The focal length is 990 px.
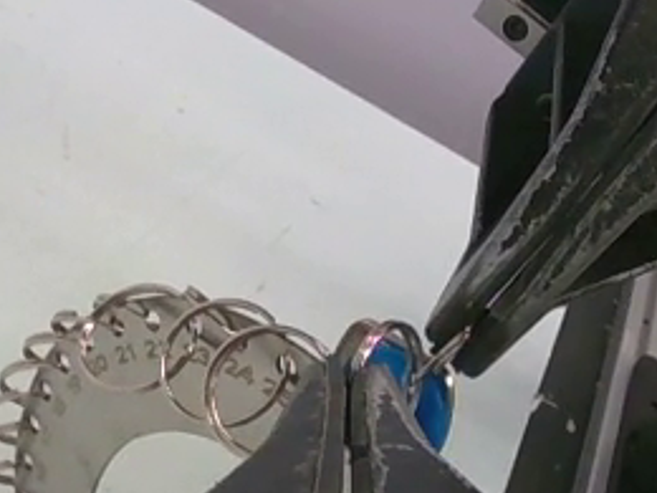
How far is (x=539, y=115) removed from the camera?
8.12 inches

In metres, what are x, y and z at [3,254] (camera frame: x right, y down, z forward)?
(-0.158, 0.004, 0.486)

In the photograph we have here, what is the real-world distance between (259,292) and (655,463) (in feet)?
0.767

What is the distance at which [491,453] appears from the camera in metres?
0.518

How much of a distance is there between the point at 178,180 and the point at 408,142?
0.717ft

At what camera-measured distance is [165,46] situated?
0.712m

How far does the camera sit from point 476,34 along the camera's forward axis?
2.596ft

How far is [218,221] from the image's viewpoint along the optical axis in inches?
22.68

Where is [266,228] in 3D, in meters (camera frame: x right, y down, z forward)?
(-0.036, -0.010, 0.589)

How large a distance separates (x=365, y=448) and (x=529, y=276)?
6.5cm

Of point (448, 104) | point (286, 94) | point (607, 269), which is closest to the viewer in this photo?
point (607, 269)

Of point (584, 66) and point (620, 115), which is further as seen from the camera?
point (584, 66)

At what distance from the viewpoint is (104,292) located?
494 millimetres

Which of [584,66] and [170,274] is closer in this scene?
[584,66]

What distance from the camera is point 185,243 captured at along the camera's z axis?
54.7 centimetres

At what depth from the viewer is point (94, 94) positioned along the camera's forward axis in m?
0.629

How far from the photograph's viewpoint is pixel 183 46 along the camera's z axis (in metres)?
0.723

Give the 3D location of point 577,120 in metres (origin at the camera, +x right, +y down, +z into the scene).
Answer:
(0.042, -0.021, 0.164)

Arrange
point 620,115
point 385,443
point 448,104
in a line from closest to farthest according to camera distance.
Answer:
point 385,443 < point 620,115 < point 448,104

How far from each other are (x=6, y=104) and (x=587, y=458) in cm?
39.0

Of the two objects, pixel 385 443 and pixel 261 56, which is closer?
pixel 385 443

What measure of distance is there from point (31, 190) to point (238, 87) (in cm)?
21.7
